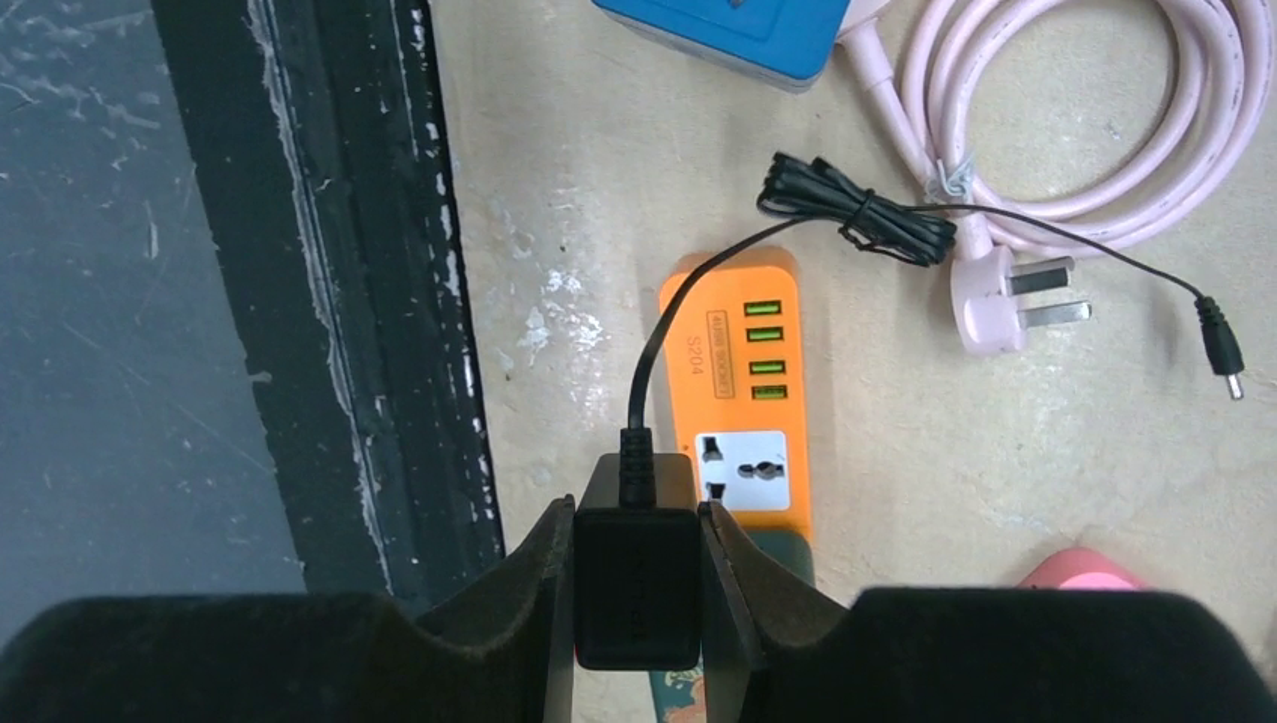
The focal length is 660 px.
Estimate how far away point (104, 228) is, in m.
0.29
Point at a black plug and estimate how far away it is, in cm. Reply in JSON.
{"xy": [1217, 332], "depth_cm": 21.8}
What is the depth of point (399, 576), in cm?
33.5
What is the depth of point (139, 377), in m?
0.32
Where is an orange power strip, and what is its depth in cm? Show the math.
Pixel: (734, 342)
Edges: (672, 400), (804, 393)
Apparent size = sqrt((804 - 672)^2 + (400 - 393)^2) = 132 px
Real size ≈ 4.8 cm
Distance = focal length * real size / apparent size = 660 * 4.8 / 132 = 24.0 cm
